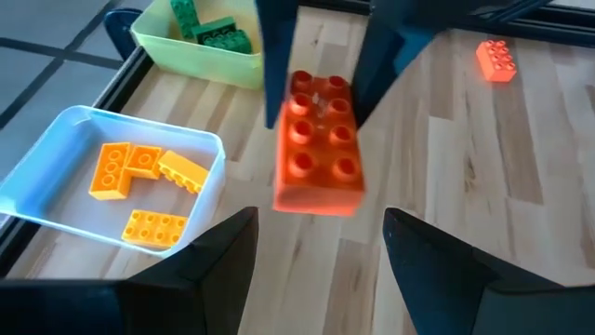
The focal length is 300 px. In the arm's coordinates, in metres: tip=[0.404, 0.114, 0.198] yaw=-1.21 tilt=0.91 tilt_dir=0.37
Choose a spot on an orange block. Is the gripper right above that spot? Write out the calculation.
Orange block: at (319, 178)
Spot straight below the gripper: (314, 307)
Error right in the picture ≈ -0.004 m
Error up in the picture ≈ 0.013 m
Picture right, in the arm's axes = (cos(yaw), sin(yaw)) = (cos(-1.21), sin(-1.21)) = (0.353, -0.936)
Picture up, in the arm's axes = (-sin(yaw), cos(yaw)) = (0.936, 0.353)
Move = error right * picture right + error up * picture up = -0.004 * (0.353, -0.936) + 0.013 * (0.936, 0.353) = (0.011, 0.008) m
New position = tip + move = (0.404, 0.114) + (0.011, 0.008) = (0.415, 0.122) m
Length of the move = sqrt(0.011^2 + 0.008^2) = 0.014 m
Lined up (within 0.02 m)? 0.014 < 0.02, so yes
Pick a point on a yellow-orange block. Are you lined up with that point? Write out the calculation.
Yellow-orange block: at (180, 170)
Spot straight below the gripper: (314, 307)
Error right in the picture ≈ -0.141 m
Error up in the picture ≈ 0.129 m
Picture right, in the arm's axes = (cos(yaw), sin(yaw)) = (cos(-1.21), sin(-1.21)) = (0.353, -0.936)
Picture up, in the arm's axes = (-sin(yaw), cos(yaw)) = (0.936, 0.353)
Move = error right * picture right + error up * picture up = -0.141 * (0.353, -0.936) + 0.129 * (0.936, 0.353) = (0.071, 0.178) m
New position = tip + move = (0.404, 0.114) + (0.071, 0.178) = (0.475, 0.292) m
Length of the move = sqrt(0.071^2 + 0.178^2) = 0.192 m
Lined up (within 0.02 m)? 0.192 >= 0.02, so no
